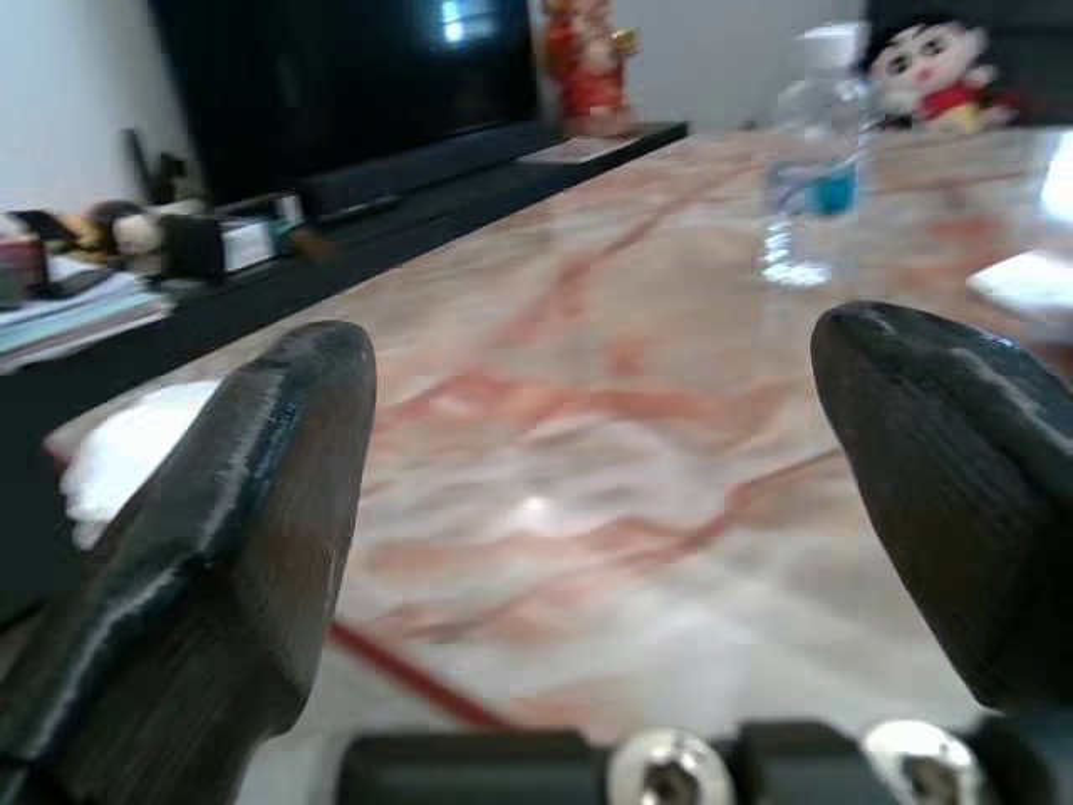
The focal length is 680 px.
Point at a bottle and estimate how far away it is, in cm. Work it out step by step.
Pixel: (822, 116)
Endpoints: (776, 149), (863, 159)
Apparent size = sqrt((863 - 776)^2 + (159 - 149)^2) = 88 px
Real size: about 4.5 cm
Distance = focal length * real size / apparent size = 680 * 4.5 / 88 = 34.8 cm
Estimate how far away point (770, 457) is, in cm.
26.1
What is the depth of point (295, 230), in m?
1.087
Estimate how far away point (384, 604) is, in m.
0.216
